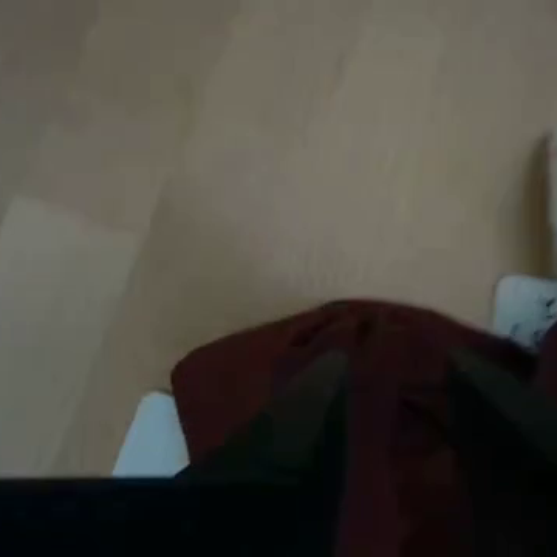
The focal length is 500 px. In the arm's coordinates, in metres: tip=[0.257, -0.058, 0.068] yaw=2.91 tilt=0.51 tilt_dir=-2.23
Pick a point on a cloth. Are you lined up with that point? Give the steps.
Cloth: at (396, 403)
Where the gripper would land: (335, 358)
Gap right in the picture ~ 0.020 m
Gap up in the picture ~ -0.015 m
Picture right, in the arm's axes = (cos(yaw), sin(yaw)) = (cos(2.91), sin(2.91)) = (-0.973, 0.230)
Picture up, in the arm's axes = (-sin(yaw), cos(yaw)) = (-0.230, -0.973)
Move = gap right * picture right + gap up * picture up = 0.020 * (-0.973, 0.230) + (-0.015) * (-0.230, -0.973) = (-0.016, 0.019) m
Target = tip + move = (0.257, -0.058) + (-0.016, 0.019) = (0.241, -0.039) m
Length of the move = sqrt((-0.016)**2 + 0.019**2) = 0.025 m
Lined up (within 0.02 m)? 0.025 >= 0.02, so no
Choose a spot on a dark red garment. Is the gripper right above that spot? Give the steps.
Dark red garment: at (379, 348)
Where the gripper would land: (335, 358)
Gap right in the picture ~ 0.014 m
Gap up in the picture ~ 0.003 m
Picture right, in the arm's axes = (cos(yaw), sin(yaw)) = (cos(2.91), sin(2.91)) = (-0.973, 0.230)
Picture up, in the arm's axes = (-sin(yaw), cos(yaw)) = (-0.230, -0.973)
Move = gap right * picture right + gap up * picture up = 0.014 * (-0.973, 0.230) + 0.003 * (-0.230, -0.973) = (-0.014, 0.000) m
Target = tip + move = (0.257, -0.058) + (-0.014, 0.000) = (0.243, -0.058) m
Length of the move = sqrt((-0.014)**2 + 0.000**2) = 0.014 m
Lined up (within 0.02 m)? 0.014 < 0.02, so yes
